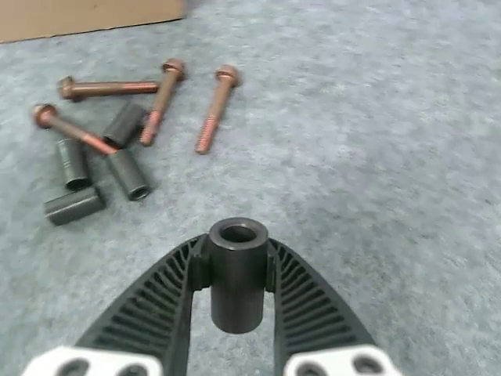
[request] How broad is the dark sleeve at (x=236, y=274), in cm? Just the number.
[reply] 1.9
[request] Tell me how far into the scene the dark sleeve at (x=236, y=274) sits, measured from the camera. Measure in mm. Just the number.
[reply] 120
